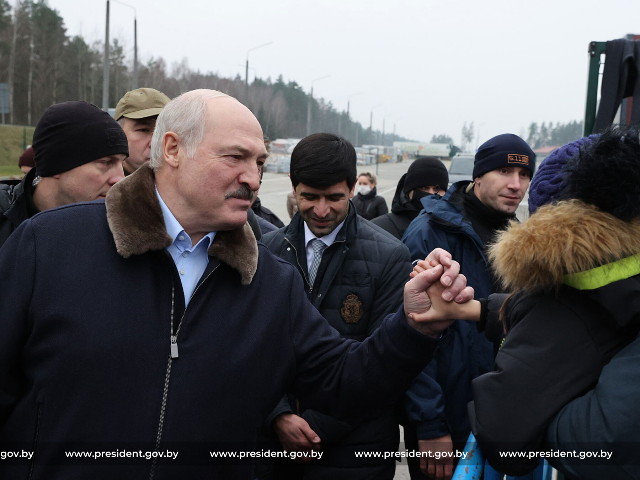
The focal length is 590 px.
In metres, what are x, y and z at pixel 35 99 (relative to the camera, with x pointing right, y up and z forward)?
(-28.40, 14.06, 60.07)

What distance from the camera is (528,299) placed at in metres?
1.58

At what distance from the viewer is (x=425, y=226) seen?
10.6ft

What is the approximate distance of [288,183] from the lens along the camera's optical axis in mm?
35547

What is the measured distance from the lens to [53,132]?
2660 millimetres

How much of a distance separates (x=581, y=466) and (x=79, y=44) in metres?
72.1

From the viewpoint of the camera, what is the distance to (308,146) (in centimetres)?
305

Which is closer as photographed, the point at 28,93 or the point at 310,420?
the point at 310,420

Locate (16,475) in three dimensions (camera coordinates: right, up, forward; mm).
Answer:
(-896, -696, 1778)

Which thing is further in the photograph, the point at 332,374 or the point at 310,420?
the point at 310,420

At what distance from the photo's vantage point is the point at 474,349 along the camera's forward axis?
9.80ft

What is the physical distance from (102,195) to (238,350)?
1.32 m

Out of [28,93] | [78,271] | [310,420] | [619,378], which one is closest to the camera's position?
[619,378]

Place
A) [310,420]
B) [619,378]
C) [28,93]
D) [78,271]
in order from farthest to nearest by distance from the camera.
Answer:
[28,93]
[310,420]
[78,271]
[619,378]

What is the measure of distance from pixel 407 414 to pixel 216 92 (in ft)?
5.57

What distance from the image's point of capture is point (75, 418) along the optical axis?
5.74 feet

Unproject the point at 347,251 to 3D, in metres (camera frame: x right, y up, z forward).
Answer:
(0.14, -0.06, 2.90)

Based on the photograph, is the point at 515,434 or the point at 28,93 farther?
the point at 28,93

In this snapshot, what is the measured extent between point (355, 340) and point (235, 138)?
107 cm

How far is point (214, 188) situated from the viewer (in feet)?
6.48

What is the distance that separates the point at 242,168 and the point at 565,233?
1.07 m

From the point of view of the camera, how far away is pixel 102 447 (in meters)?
1.75

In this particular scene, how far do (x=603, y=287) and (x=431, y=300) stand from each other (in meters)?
0.69
